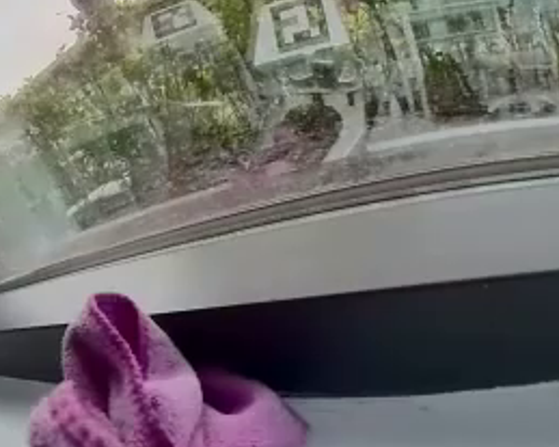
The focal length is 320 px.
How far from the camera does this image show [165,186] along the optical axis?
0.200 metres

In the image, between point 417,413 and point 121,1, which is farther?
point 121,1

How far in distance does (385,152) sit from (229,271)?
99mm

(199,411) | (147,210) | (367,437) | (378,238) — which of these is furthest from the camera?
(147,210)

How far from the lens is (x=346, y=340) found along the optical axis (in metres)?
0.111

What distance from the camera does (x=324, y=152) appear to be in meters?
0.179

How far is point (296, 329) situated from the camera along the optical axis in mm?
112

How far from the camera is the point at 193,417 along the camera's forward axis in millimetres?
81

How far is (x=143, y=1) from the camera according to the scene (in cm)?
16.1

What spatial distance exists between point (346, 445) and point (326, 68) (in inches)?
6.49

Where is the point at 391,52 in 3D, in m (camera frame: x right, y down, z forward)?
(0.056, -0.081, 0.159)

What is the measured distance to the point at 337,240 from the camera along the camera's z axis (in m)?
0.138

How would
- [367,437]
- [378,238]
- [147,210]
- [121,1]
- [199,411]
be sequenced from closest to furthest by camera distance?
1. [199,411]
2. [367,437]
3. [378,238]
4. [121,1]
5. [147,210]

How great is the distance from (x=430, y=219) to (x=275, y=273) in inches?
2.59

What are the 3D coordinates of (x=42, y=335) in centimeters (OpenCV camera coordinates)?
(-13.1, 6.0, 14.1)

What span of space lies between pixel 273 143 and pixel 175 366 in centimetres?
12.9

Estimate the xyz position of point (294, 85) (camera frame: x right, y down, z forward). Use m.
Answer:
(0.010, -0.069, 0.170)

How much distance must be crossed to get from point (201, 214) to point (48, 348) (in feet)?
0.412

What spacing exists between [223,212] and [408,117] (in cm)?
11.0

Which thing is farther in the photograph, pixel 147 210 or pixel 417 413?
pixel 147 210

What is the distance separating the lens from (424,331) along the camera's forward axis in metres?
0.104

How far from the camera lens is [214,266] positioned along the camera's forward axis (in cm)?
14.5
